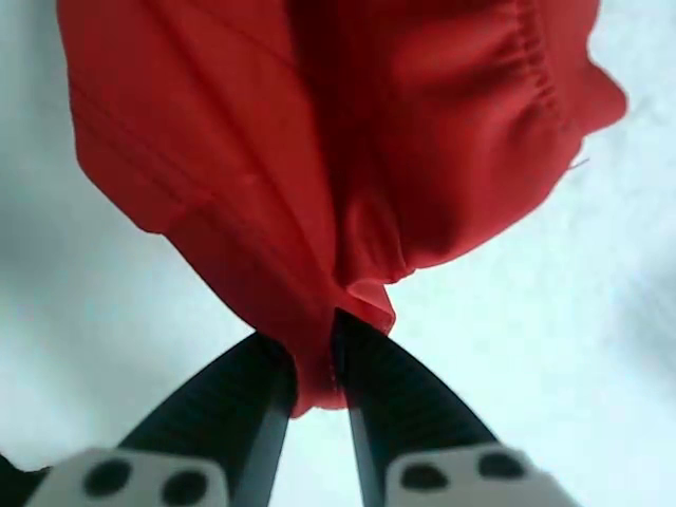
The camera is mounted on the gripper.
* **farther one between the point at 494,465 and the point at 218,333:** point at 218,333
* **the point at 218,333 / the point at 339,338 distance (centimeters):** 8.4
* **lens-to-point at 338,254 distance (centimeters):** 15.7
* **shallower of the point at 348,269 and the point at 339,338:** point at 339,338
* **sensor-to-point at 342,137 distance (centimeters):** 14.7
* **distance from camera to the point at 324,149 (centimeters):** 14.8
